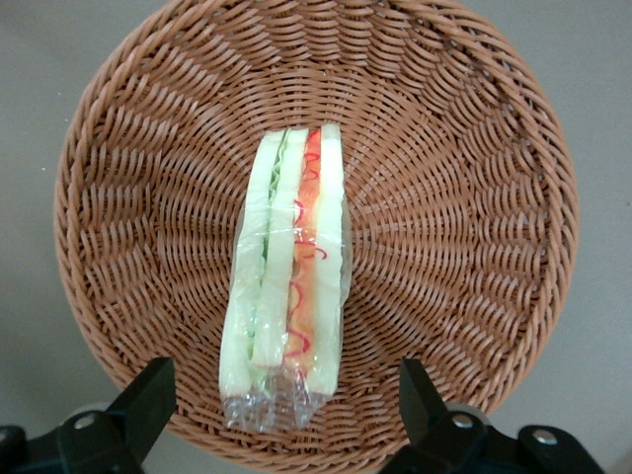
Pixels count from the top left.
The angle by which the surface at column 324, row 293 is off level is 42°.
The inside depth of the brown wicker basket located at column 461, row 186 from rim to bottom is 1.8 inches.
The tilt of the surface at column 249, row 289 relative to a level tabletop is 42°.
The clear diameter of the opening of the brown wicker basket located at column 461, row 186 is 10.8 inches.
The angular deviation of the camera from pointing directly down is 10°.
